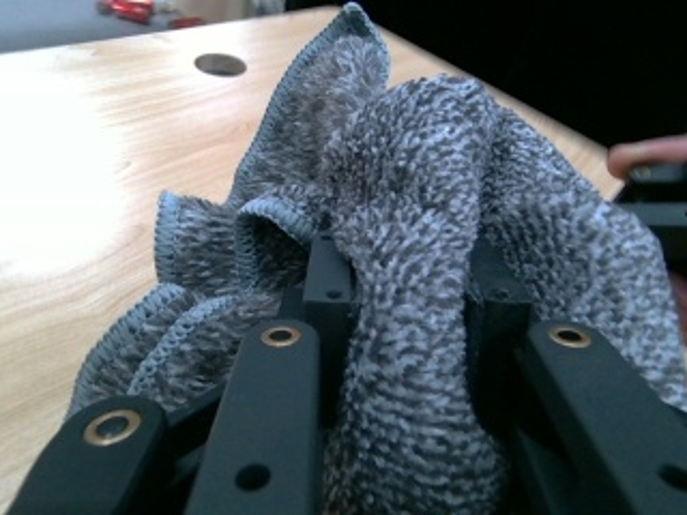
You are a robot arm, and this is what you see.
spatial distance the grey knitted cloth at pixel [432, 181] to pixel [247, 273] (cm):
6
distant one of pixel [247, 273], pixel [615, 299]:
pixel [247, 273]
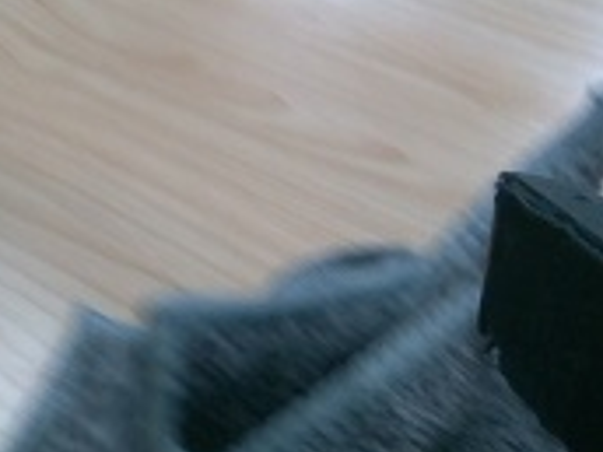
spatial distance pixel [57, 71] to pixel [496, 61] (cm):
18
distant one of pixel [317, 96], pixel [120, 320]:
pixel [317, 96]
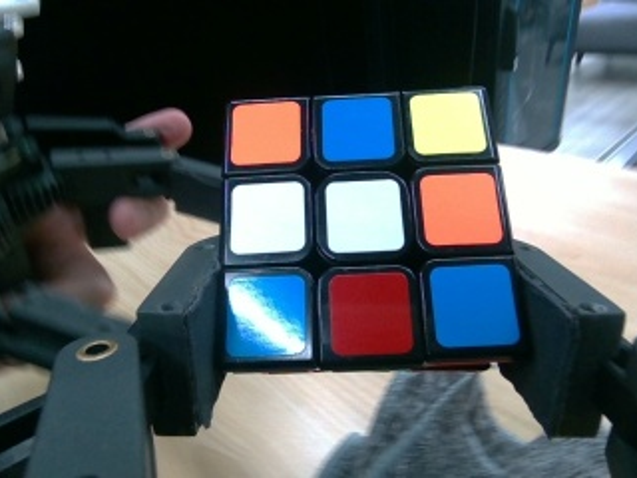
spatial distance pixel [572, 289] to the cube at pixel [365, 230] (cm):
4
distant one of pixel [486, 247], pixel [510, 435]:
pixel [510, 435]
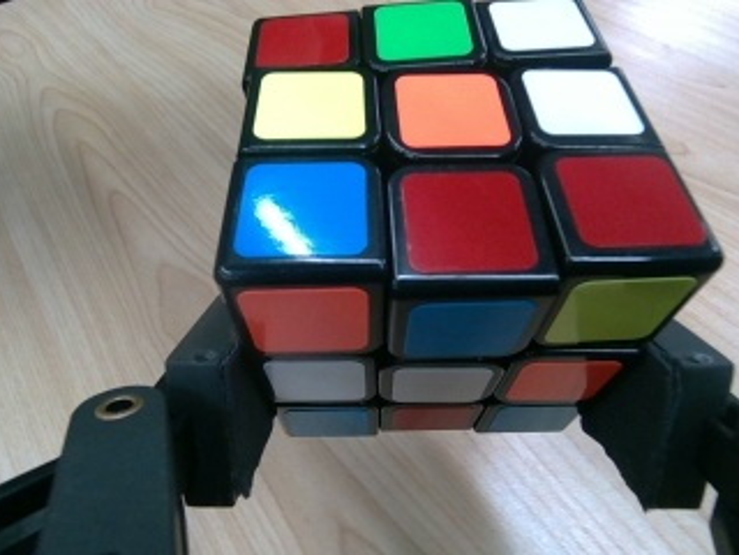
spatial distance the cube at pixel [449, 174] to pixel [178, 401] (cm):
5
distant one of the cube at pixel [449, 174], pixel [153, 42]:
pixel [153, 42]
